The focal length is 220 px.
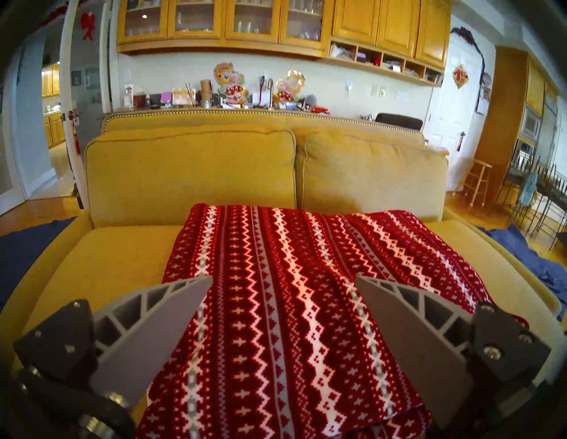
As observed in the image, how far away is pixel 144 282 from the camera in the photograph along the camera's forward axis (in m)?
0.347

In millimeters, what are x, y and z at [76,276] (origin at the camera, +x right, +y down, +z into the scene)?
(-387, 109, 334)

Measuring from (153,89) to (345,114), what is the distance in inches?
75.32

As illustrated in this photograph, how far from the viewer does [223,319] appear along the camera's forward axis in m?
0.226

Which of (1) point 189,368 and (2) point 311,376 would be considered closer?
(1) point 189,368

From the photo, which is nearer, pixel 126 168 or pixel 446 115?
pixel 126 168

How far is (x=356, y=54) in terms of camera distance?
1691mm

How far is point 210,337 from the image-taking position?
21.0cm

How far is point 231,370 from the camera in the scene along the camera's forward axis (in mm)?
189

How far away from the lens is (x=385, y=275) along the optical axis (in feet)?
1.103

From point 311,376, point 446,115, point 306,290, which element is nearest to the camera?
point 311,376

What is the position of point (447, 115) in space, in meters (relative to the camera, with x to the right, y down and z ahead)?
(2.133, -1.330, 2.428)

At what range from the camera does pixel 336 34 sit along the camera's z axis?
5.146 feet

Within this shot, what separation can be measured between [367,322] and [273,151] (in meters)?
0.513

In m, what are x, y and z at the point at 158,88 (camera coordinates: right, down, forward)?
(-1.127, -1.188, 1.750)

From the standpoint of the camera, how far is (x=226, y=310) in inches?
9.31

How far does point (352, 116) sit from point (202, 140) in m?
2.116

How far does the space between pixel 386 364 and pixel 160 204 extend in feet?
1.941

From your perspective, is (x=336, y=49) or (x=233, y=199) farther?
(x=336, y=49)

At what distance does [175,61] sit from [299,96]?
3.929 ft

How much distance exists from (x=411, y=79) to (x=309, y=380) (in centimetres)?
272.1

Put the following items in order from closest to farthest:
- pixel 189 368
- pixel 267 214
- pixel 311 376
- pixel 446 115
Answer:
pixel 189 368
pixel 311 376
pixel 267 214
pixel 446 115

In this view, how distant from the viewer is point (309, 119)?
0.835 m
